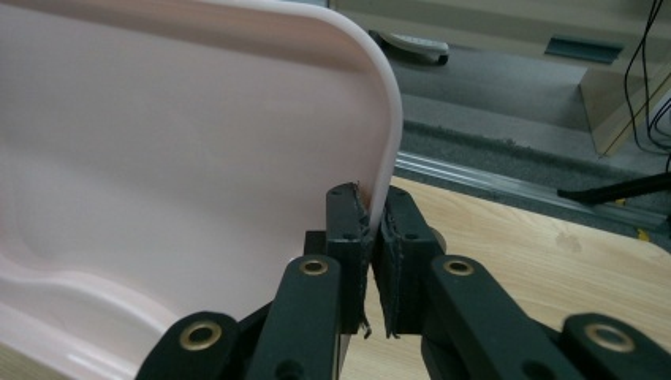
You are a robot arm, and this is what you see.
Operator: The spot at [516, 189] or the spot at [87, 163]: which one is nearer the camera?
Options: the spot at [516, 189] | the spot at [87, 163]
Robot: the spot at [87, 163]
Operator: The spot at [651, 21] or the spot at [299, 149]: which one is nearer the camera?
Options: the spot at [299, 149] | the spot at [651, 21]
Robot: the spot at [299, 149]
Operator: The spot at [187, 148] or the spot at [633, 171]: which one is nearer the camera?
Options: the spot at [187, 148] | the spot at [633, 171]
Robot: the spot at [187, 148]
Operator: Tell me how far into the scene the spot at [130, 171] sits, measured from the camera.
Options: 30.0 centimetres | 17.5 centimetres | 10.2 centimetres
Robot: 17.5 centimetres
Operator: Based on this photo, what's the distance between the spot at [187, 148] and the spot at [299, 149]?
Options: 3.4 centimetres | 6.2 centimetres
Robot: 6.2 centimetres
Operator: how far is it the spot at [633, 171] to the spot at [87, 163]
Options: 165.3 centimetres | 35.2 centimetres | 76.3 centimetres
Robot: 165.3 centimetres
